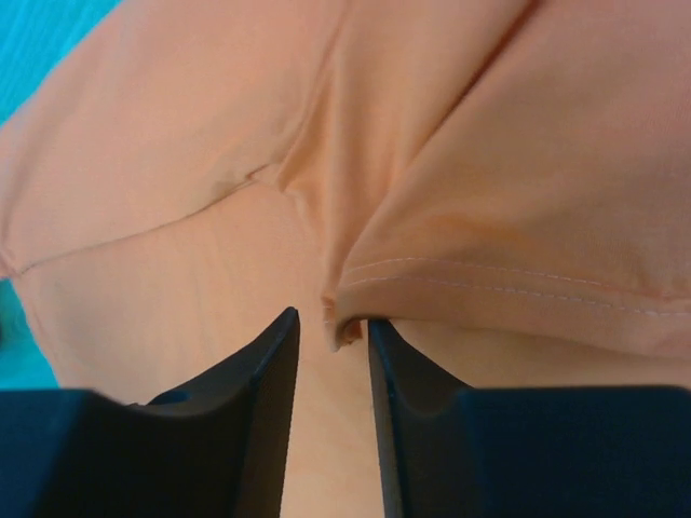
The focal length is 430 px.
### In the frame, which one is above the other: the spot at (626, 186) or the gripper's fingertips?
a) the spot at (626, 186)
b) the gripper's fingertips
a

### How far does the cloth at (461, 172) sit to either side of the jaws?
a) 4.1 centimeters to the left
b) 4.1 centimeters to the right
b

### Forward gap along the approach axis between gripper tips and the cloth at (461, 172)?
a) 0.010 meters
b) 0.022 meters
b

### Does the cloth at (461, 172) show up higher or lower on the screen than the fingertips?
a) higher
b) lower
a

